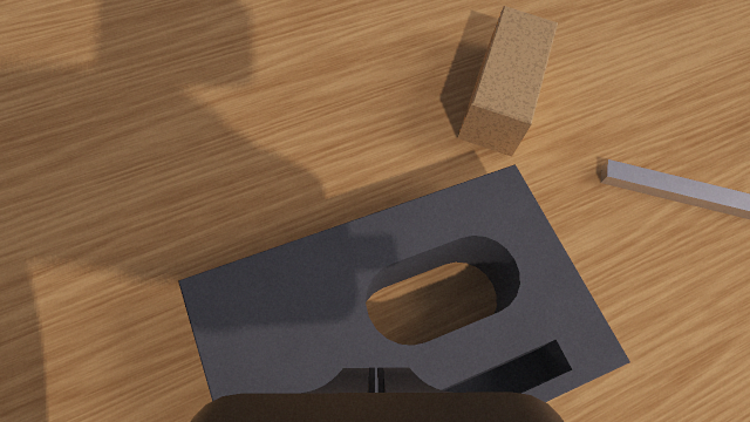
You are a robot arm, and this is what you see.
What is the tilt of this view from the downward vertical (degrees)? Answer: 25
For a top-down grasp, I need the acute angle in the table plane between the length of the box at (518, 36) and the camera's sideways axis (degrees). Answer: 71
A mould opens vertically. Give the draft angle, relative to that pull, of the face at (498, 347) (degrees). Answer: 90
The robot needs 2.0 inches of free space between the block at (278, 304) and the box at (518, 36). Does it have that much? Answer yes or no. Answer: no
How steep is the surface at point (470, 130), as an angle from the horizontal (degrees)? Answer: 90
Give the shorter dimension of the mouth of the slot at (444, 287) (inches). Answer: 1.3
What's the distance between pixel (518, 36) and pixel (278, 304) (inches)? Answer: 6.9
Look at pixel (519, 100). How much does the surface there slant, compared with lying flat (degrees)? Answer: 0
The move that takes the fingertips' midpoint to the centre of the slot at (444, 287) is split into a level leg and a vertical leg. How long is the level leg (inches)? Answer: 2.0
